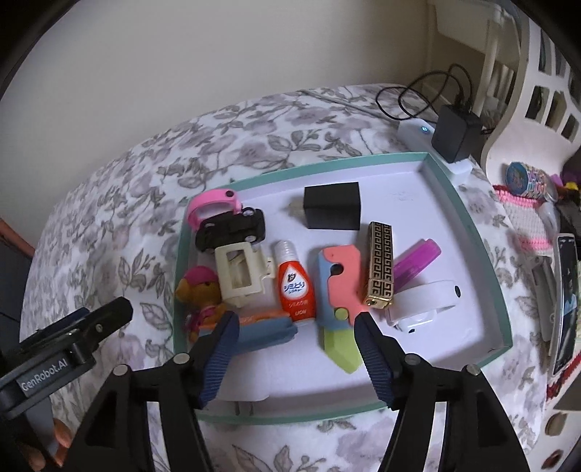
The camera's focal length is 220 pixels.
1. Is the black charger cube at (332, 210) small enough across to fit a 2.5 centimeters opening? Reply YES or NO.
NO
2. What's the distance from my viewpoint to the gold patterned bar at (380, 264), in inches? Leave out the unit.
6.6
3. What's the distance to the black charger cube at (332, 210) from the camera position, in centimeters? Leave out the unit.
19.1
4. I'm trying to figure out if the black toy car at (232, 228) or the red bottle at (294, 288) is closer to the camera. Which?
red bottle
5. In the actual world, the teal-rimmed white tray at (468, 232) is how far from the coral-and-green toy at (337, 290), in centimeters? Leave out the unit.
15.2
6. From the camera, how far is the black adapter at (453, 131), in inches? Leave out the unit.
6.7
